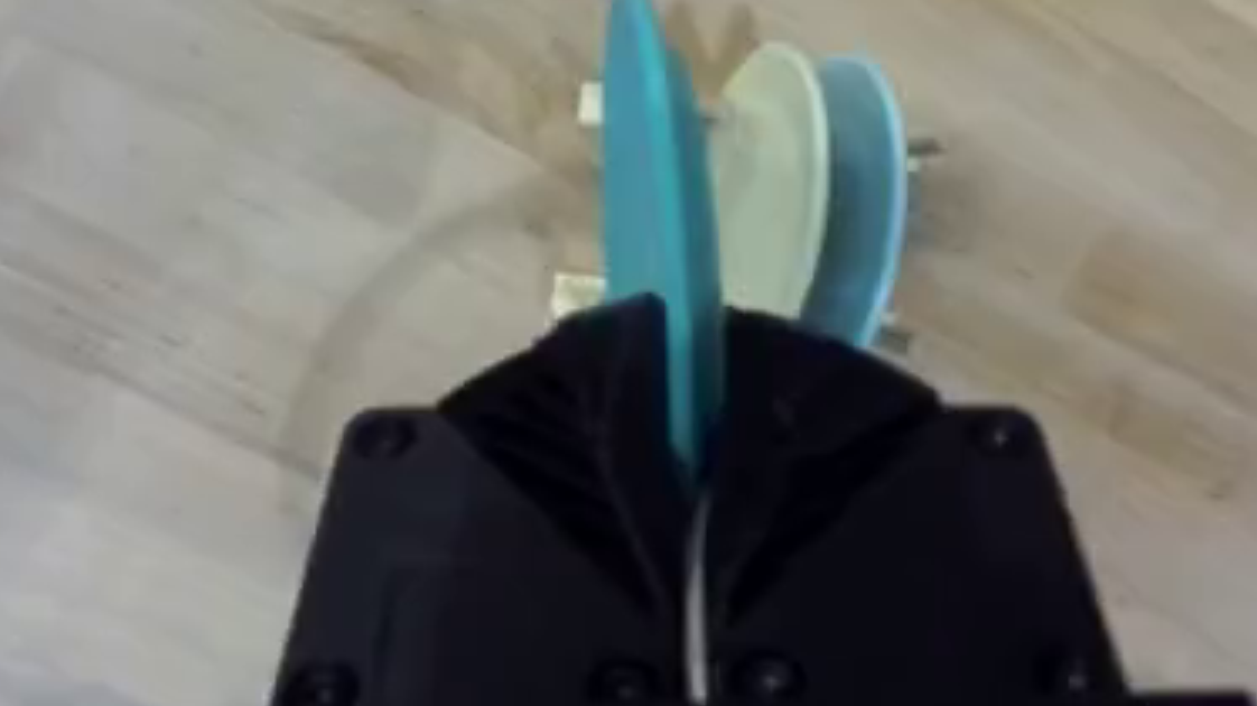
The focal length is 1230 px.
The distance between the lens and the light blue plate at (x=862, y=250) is 350 mm.
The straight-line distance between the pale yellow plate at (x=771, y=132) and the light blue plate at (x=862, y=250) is 51 mm.
